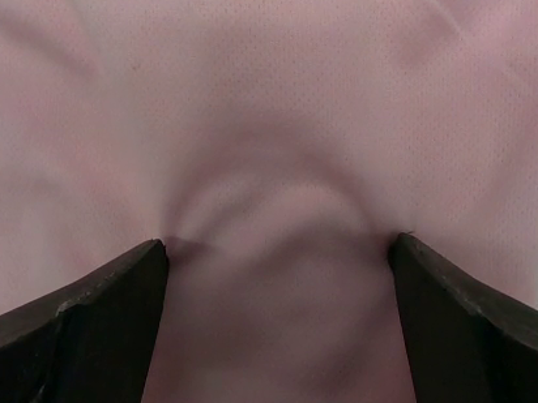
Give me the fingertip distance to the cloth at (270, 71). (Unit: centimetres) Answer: Approx. 5 centimetres.
